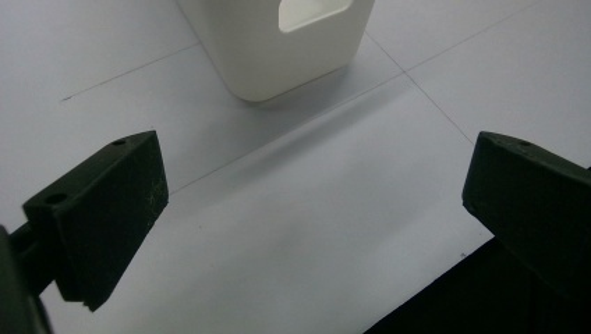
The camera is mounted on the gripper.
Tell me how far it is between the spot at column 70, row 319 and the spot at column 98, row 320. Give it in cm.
1.2 centimetres
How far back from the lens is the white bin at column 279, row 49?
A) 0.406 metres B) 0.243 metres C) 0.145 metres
C)
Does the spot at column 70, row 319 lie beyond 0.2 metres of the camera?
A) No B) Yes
A)
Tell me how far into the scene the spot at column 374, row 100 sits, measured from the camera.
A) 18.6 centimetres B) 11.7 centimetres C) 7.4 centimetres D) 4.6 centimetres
A)
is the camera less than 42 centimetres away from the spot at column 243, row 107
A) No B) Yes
B)
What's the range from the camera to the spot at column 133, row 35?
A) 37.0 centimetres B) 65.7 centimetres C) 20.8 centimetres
C)
